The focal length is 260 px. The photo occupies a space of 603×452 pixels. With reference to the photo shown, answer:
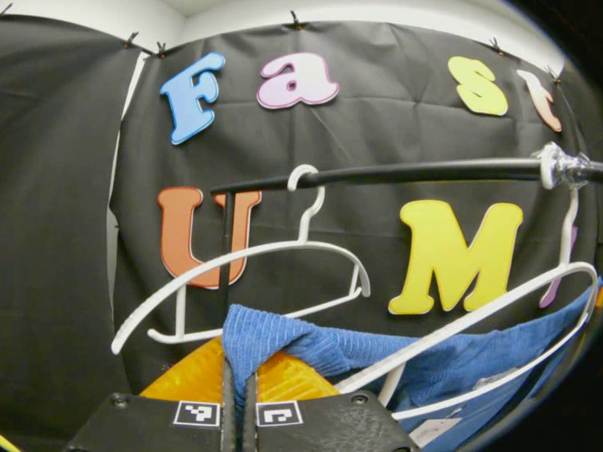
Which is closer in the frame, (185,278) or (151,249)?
(185,278)

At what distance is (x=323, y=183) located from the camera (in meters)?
0.235

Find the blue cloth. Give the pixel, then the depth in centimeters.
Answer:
[307, 346], 11.8 centimeters

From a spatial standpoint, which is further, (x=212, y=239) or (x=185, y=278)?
(x=212, y=239)

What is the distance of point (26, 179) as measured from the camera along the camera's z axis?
0.312 m

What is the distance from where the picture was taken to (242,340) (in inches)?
4.31

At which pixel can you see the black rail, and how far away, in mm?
(418, 171), 169 mm

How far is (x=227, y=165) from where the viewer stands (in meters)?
0.568

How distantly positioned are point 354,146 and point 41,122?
772 mm

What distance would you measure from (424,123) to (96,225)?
866 millimetres

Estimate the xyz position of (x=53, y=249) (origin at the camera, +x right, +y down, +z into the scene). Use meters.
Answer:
(-0.580, 0.070, 0.388)

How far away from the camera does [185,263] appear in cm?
56.3

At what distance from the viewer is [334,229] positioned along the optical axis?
0.503m

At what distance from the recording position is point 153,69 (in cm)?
59.5

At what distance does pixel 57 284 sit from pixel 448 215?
881mm

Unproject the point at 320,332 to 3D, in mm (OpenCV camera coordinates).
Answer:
(13, 63, 124)

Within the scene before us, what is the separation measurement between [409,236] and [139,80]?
0.929 meters

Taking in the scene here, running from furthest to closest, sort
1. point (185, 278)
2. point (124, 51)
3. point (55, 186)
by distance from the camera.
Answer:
point (124, 51) > point (55, 186) > point (185, 278)

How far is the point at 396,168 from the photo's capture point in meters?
0.181

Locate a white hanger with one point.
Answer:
[464,322]
